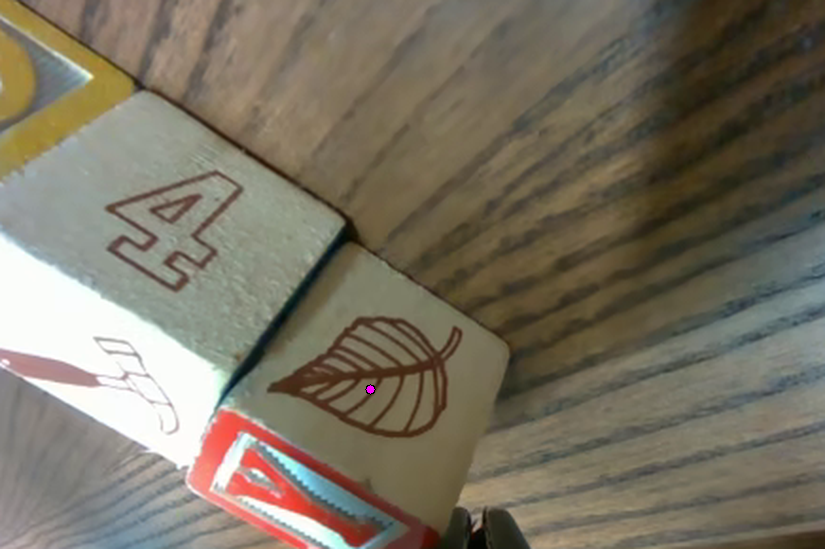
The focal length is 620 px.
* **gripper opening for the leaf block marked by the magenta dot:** 1 inch
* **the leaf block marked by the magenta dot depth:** 3 inches
